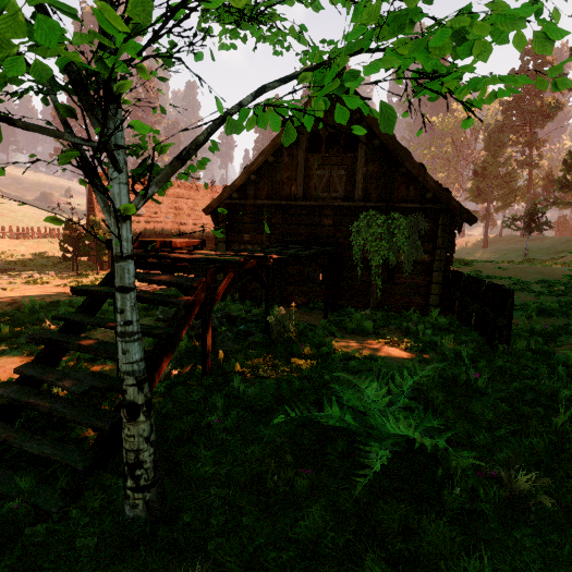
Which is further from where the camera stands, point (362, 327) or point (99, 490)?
point (362, 327)

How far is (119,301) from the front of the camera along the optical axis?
2317mm

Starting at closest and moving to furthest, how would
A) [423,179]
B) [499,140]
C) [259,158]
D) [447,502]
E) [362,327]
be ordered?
[447,502]
[362,327]
[423,179]
[259,158]
[499,140]

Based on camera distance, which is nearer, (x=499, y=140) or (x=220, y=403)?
(x=220, y=403)

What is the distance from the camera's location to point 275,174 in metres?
13.0

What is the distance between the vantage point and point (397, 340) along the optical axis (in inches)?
282

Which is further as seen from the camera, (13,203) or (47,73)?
(13,203)

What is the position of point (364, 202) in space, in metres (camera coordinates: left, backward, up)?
(-2.71, -12.27, 2.89)

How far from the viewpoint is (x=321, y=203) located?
39.9 feet

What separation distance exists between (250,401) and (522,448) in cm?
284

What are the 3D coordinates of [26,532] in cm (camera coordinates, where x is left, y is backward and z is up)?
(183, -236, -174)

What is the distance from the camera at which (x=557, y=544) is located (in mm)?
2408

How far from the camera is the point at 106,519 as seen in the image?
2.55 metres

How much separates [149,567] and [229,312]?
224 inches

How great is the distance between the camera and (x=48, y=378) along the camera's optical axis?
11.7 feet

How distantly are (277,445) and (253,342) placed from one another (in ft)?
9.38

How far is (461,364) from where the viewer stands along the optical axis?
4.88 m

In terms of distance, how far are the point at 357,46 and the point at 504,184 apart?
51518 millimetres

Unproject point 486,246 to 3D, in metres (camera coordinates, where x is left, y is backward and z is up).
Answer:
(-25.92, -45.71, 5.00)

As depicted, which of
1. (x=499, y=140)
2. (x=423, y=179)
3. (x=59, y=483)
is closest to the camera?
(x=59, y=483)

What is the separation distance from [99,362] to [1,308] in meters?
6.44

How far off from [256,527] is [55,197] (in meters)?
94.3

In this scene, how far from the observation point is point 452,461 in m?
2.79
